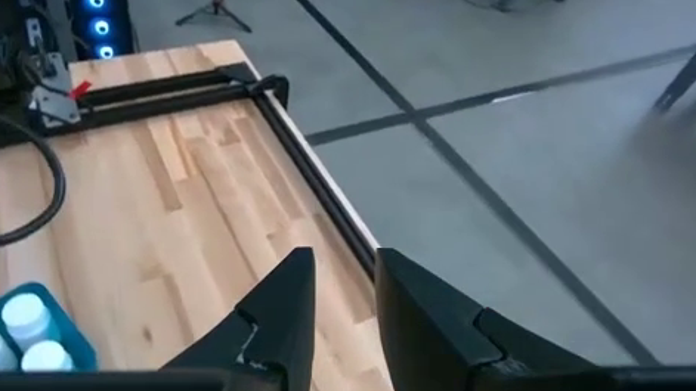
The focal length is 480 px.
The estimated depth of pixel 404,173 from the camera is 2.10 metres.
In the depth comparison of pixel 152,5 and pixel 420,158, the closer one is pixel 420,158.
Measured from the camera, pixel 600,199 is 2.21 metres away.
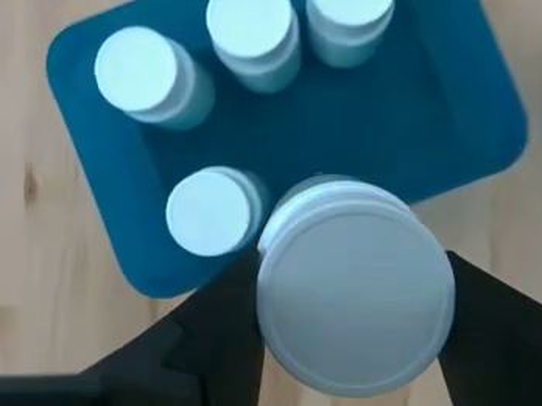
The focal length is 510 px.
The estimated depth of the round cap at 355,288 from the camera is 0.09 metres.
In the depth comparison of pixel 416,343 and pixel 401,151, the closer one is pixel 416,343.
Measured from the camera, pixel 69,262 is 0.30 metres away.
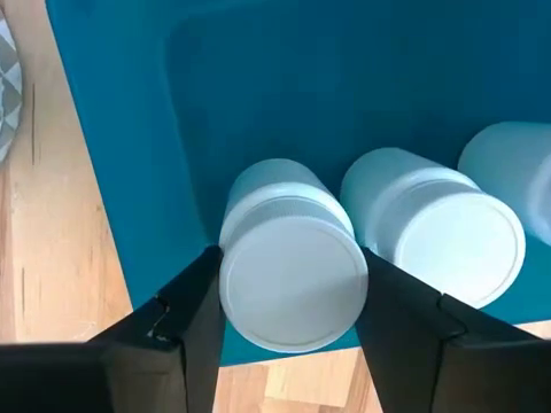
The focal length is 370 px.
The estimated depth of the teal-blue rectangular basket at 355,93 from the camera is 0.16 metres.
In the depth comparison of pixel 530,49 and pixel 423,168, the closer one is pixel 423,168.
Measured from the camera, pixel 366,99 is 0.16 metres away.
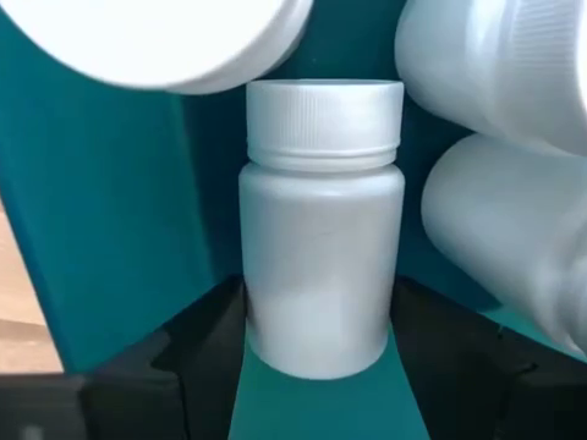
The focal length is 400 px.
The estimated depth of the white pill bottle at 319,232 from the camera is 0.08 metres.
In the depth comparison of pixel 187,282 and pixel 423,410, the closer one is pixel 423,410.
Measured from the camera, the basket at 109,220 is 0.12 metres away.
